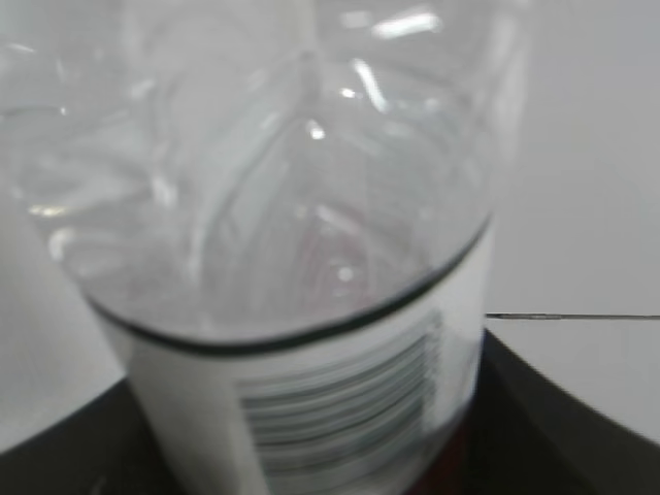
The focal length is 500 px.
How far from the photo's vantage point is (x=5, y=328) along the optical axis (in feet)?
0.664

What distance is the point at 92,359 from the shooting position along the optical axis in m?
0.257

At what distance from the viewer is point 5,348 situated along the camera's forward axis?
0.202 m

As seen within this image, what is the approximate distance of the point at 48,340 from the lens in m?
0.226

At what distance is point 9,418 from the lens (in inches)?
7.98

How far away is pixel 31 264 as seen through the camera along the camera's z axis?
218 mm

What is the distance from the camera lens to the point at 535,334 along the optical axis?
29.0cm

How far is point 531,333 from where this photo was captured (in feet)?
0.952

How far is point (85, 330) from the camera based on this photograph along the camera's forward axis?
25.2 cm
